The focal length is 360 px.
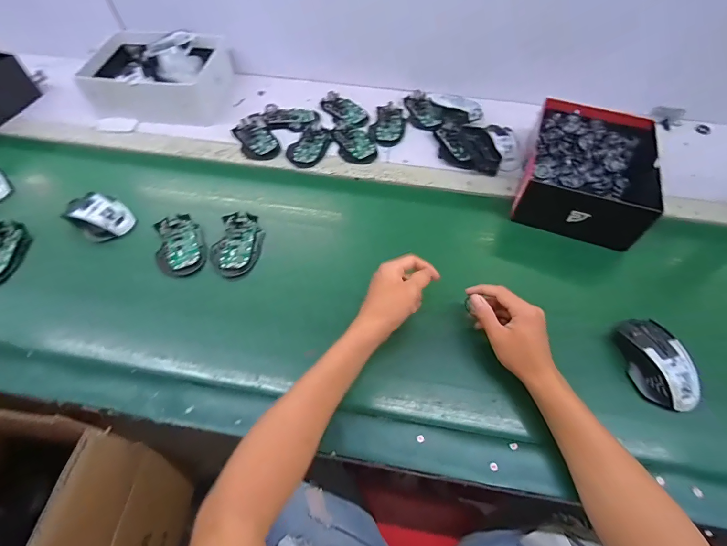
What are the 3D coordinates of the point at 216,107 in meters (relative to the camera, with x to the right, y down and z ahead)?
(-0.311, -0.349, 0.769)

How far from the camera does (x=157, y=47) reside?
772 millimetres

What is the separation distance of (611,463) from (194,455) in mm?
628

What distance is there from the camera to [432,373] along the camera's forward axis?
0.481 m

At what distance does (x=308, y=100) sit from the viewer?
789 mm

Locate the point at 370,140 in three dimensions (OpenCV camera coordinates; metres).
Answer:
(0.014, -0.258, 0.708)

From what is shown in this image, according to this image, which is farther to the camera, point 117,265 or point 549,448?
point 117,265

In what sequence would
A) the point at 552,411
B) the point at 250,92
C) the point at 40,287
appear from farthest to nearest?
the point at 250,92 → the point at 40,287 → the point at 552,411

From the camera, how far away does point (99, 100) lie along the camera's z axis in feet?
2.410

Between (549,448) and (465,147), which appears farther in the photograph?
(465,147)

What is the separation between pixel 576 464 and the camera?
0.395 metres

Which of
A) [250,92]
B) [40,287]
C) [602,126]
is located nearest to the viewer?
[40,287]

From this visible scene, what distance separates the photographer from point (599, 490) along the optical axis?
380mm

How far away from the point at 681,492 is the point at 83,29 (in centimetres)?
163.0

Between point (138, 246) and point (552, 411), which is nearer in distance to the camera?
point (552, 411)

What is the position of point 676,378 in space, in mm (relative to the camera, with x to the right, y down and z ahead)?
(380, 128, 442)

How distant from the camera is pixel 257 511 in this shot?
32.1 centimetres

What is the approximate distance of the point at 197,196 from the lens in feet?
2.068

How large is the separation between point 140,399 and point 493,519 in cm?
66.1

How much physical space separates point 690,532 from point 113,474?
2.023ft

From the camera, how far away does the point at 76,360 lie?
48.2cm

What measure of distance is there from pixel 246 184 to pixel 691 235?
771 millimetres

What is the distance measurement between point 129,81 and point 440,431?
820 millimetres
